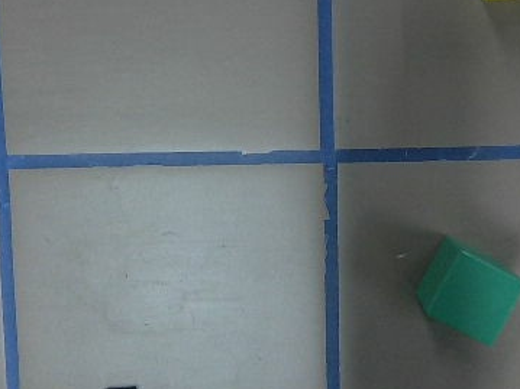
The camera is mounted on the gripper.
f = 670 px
In camera coordinates, the green block has a depth of 43.3 centimetres.
The width across the green block works out to 5.9 centimetres.
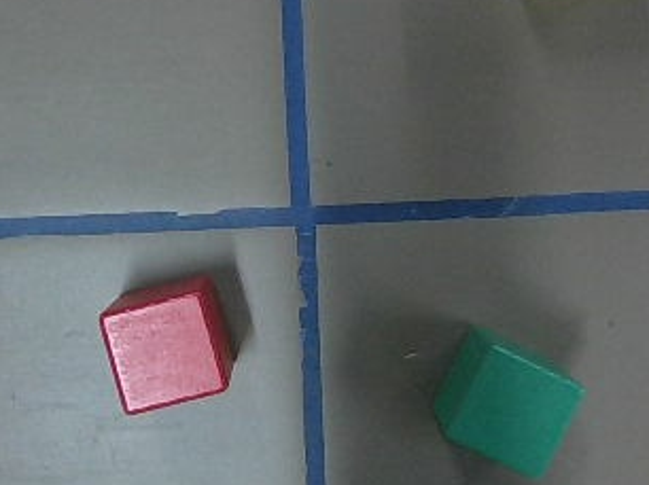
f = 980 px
In camera coordinates, the green block at (507, 403) has a depth of 44.7 centimetres.
The width across the red block at (164, 333) works out to 5.3 centimetres.
